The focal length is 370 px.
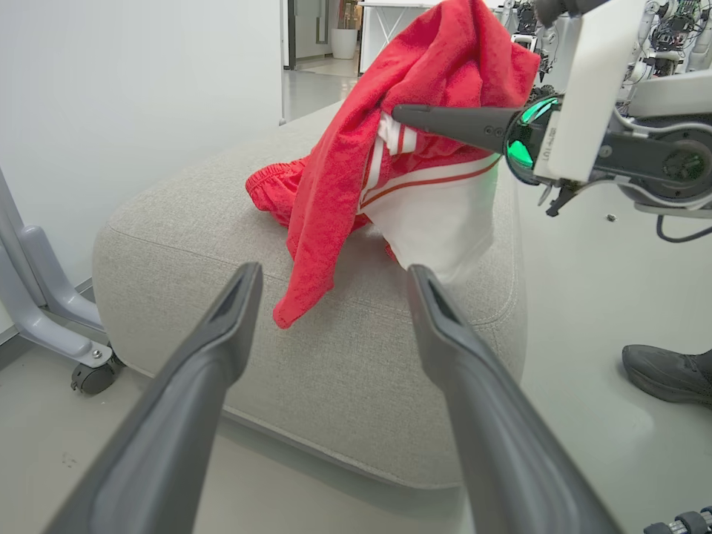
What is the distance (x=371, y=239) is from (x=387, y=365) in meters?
0.135

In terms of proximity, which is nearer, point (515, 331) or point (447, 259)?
point (447, 259)

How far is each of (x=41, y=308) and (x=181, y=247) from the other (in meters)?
0.468

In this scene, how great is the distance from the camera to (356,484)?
53.4 cm

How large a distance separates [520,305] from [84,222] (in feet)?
2.586

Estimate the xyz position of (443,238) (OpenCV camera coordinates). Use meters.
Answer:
(0.064, -0.022, 0.272)

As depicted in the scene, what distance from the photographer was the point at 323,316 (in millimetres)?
365

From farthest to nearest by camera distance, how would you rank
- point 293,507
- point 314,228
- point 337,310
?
point 293,507 > point 337,310 > point 314,228

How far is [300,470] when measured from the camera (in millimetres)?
537

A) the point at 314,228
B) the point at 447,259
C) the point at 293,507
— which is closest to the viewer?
the point at 314,228

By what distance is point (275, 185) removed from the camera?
376mm

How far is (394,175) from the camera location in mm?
262

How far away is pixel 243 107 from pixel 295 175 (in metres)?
0.898

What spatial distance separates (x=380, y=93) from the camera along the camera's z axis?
0.764ft

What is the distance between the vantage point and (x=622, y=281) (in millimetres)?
1033

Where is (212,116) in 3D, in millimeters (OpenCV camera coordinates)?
(-405, -431, 983)

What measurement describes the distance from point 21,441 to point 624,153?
0.799 metres

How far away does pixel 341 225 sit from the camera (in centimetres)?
24.4

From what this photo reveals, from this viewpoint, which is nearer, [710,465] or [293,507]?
[293,507]

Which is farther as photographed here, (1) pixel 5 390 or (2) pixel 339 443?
(1) pixel 5 390

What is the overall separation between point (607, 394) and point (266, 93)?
4.128 ft

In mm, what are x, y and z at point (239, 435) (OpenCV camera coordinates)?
(-184, 267, 566)

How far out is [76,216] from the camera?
2.177ft
